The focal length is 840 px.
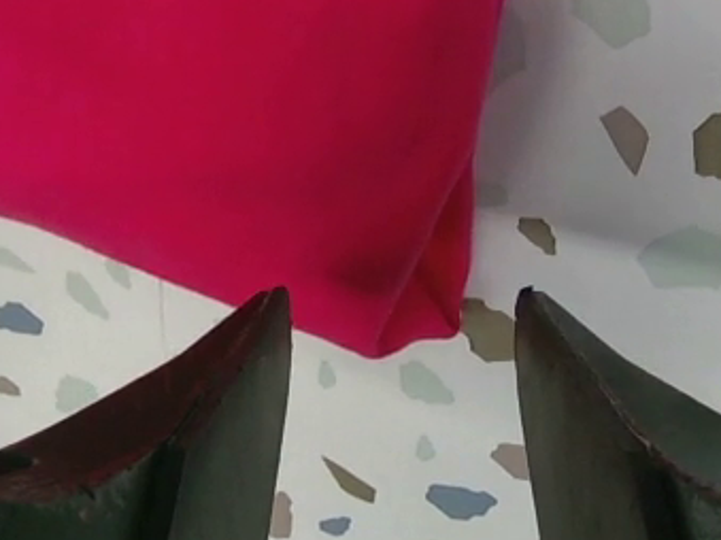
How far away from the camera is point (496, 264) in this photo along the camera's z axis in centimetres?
17.9

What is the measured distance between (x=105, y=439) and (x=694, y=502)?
0.182 ft

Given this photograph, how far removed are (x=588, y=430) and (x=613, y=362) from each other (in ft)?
0.062

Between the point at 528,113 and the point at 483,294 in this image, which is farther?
the point at 483,294

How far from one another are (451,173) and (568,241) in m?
0.034

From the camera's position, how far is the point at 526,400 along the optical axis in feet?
0.449

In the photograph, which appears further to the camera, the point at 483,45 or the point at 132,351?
the point at 132,351

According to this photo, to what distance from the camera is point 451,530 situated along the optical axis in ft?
0.751

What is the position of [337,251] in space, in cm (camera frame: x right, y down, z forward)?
(-0.4, -0.4, 16.5)

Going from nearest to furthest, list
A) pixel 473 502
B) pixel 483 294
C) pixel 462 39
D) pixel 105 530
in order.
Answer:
pixel 105 530 → pixel 462 39 → pixel 483 294 → pixel 473 502

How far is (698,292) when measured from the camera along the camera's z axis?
166 mm

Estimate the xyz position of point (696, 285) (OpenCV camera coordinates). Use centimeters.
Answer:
(6.8, 0.3, 16.5)

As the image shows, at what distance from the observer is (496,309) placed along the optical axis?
0.608ft

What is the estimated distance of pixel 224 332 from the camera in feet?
0.401

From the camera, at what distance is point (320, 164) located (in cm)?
15.6

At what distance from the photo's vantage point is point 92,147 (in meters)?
0.170

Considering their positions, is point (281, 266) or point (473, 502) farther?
point (473, 502)

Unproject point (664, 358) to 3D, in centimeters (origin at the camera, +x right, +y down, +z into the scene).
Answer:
(6.5, 1.9, 17.7)

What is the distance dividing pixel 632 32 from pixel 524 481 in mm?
116

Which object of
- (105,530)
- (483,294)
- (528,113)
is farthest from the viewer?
(483,294)

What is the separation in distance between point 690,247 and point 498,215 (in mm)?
38

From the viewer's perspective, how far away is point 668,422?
0.086 m

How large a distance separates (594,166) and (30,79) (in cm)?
11.3
